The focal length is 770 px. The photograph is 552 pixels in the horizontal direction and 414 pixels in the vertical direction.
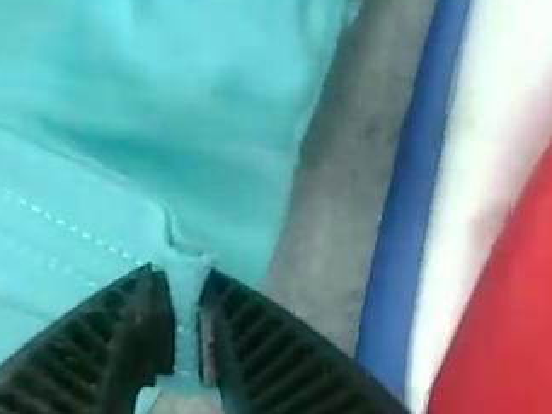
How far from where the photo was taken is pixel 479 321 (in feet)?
0.501

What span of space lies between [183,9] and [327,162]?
0.053 meters

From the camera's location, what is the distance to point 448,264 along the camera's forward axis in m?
0.167

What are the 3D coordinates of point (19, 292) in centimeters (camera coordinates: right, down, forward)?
(-6.0, 2.0, 17.9)

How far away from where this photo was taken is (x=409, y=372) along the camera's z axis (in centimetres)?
17.2

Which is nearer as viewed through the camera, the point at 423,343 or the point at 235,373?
the point at 235,373

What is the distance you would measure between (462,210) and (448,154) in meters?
0.012

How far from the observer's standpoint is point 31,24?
0.560 ft

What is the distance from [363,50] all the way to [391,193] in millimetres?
35

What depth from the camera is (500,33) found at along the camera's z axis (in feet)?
0.537

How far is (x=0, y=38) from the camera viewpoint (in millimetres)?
171

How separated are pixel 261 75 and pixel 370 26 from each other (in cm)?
3.3

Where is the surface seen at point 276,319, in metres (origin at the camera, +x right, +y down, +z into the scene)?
(0.000, 0.017, 0.118)

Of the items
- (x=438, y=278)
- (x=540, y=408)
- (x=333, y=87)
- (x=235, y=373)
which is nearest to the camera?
(x=235, y=373)

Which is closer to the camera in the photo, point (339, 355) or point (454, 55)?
point (339, 355)

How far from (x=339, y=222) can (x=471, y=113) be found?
0.048 m

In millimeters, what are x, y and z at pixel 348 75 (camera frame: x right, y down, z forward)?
(18, -32, 189)

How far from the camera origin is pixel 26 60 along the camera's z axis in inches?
6.78

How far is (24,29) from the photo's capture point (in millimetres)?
171

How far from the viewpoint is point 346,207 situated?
0.199m

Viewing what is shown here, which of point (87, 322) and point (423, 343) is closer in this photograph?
point (87, 322)

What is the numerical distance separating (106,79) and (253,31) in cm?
3.5

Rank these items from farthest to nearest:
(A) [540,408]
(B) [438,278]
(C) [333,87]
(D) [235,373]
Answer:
(C) [333,87]
(B) [438,278]
(A) [540,408]
(D) [235,373]
